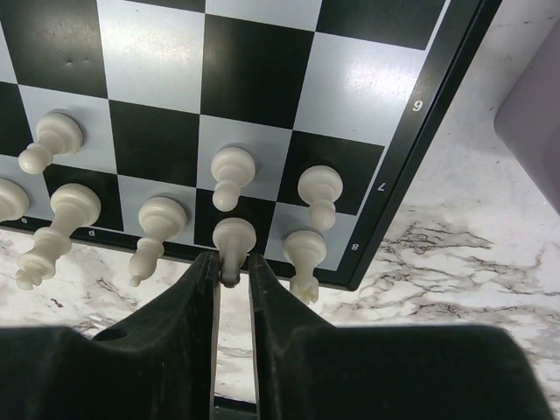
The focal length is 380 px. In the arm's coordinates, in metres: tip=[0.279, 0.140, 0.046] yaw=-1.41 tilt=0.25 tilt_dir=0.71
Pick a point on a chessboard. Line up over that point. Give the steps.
Chessboard: pixel (313, 82)
Going straight down, the gripper lands at: (233, 260)
Gap right in the picture ≈ 0.025 m
Gap up in the picture ≈ 0.066 m
Picture right, in the arm's axes = (cos(yaw), sin(yaw)) = (cos(-1.41), sin(-1.41)) = (0.160, -0.987)
Picture up, in the arm's axes = (-sin(yaw), cos(yaw)) = (0.987, 0.160)
Move = gap right × picture right + gap up × picture up = 0.025 × (0.160, -0.987) + 0.066 × (0.987, 0.160) = (0.069, -0.014) m
Goal = tip + move = (0.279, 0.140) + (0.069, -0.014) = (0.348, 0.126) m
Length of the move = √(0.069² + (-0.014)²) = 0.070 m
Already lined up (within 0.02 m)? 0.070 ≥ 0.02, so no
